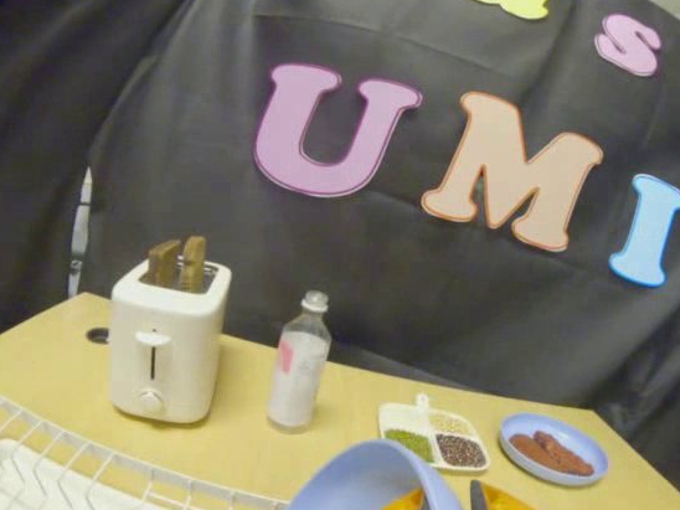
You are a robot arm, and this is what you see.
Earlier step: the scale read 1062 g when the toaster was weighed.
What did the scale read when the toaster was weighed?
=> 1062 g
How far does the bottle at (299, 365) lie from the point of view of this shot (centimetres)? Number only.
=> 47.5
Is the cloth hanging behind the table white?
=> No, it's black.
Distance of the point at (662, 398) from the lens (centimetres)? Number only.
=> 79.8
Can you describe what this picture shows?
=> A light wooden table holds a white toaster with two brown slices in it, a bottle, a divided white dish, blue dishware and part of a white wire rack, in front of a black cloth with colourful letters.
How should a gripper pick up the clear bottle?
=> Grip it gently around the middle of its body and keep it upright so it doesn't tip or spill.
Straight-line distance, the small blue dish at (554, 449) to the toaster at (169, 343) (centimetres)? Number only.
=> 58.5
